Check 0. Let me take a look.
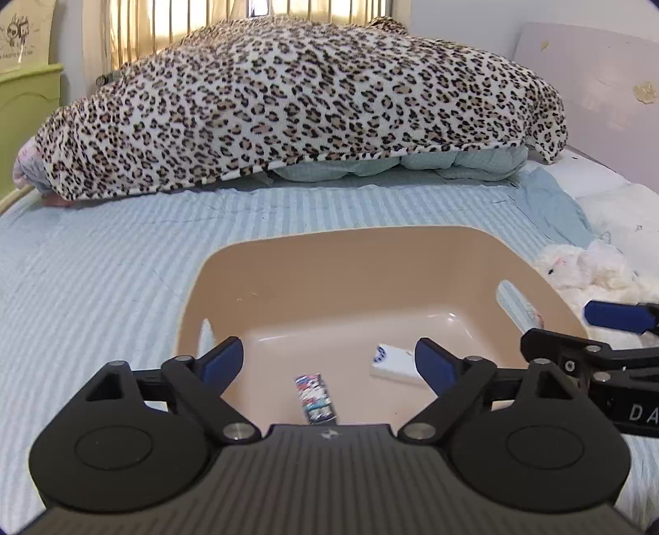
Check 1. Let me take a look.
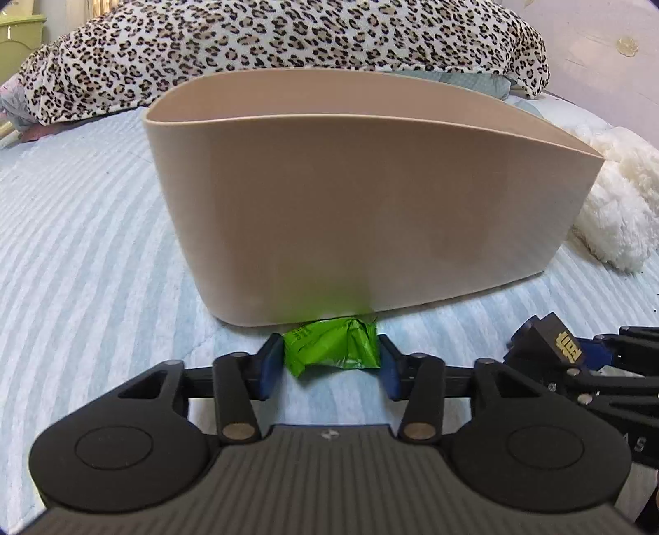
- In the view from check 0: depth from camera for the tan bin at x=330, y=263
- The tan bin at x=330, y=263 sits about 30.3 centimetres away.
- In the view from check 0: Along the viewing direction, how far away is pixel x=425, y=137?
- The depth is 60.5 centimetres.
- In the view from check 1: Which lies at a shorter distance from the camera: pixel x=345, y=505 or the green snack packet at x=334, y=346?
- That would be pixel x=345, y=505.
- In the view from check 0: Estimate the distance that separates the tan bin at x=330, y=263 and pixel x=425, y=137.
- roughly 46.2 centimetres
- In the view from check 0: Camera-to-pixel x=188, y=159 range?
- It's roughly 56.6 centimetres from the lens.
